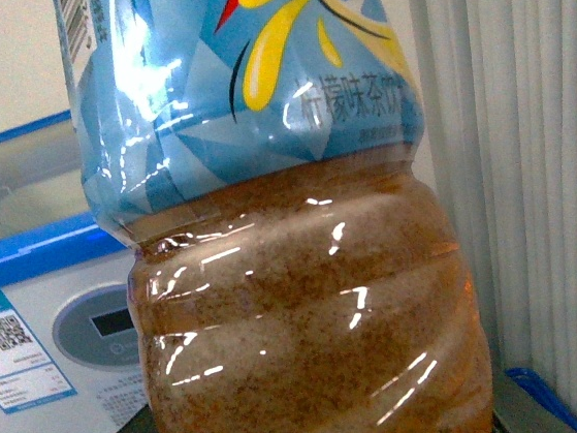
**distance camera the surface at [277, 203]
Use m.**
0.065 m

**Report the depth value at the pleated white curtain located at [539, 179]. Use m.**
0.486 m

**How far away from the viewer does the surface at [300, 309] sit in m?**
0.064 m

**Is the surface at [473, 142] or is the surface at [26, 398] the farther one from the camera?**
the surface at [473, 142]

